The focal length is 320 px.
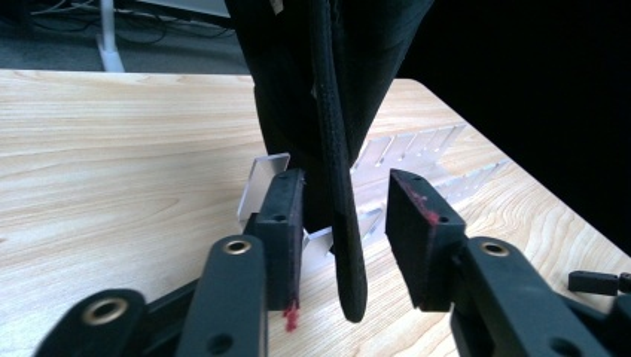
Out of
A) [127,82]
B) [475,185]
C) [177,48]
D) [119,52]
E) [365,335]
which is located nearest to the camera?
[365,335]

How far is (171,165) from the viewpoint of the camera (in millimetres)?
268

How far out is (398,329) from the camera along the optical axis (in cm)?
23.9

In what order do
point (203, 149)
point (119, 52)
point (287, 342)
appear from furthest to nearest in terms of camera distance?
point (119, 52) → point (203, 149) → point (287, 342)

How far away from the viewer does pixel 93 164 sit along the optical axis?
241 mm

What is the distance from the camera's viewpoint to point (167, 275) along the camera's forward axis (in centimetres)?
20.5

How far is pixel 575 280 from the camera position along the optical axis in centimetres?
34.1

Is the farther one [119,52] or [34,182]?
[119,52]

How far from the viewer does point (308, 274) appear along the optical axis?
242 millimetres

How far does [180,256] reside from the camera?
0.712ft

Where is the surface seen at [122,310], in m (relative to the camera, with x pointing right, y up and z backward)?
(-0.033, -0.022, -0.054)

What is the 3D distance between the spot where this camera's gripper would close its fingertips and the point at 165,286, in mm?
147

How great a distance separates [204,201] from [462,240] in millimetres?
217

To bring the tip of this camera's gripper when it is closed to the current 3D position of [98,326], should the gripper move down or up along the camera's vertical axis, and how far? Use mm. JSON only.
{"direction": "down", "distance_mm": 16}

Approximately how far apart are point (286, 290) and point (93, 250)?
0.583 feet

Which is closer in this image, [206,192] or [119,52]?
[206,192]

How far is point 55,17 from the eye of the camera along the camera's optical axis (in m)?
1.401

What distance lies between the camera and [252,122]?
13.74 inches

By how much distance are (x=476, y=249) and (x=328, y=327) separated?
176 millimetres

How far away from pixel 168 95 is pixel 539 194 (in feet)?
1.729

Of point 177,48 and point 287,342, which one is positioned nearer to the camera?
point 287,342

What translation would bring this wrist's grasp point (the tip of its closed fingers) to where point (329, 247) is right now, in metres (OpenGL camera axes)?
(0.000, -0.039, -0.106)

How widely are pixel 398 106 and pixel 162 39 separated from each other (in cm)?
154.1

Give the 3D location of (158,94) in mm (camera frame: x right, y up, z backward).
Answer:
(-159, 85, -324)

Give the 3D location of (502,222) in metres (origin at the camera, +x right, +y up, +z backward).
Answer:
(0.228, -0.053, -0.393)

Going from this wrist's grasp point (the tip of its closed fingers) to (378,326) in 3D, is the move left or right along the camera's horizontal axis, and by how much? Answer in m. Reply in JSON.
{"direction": "right", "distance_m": 0.036}

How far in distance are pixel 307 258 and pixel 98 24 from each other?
1.798 m
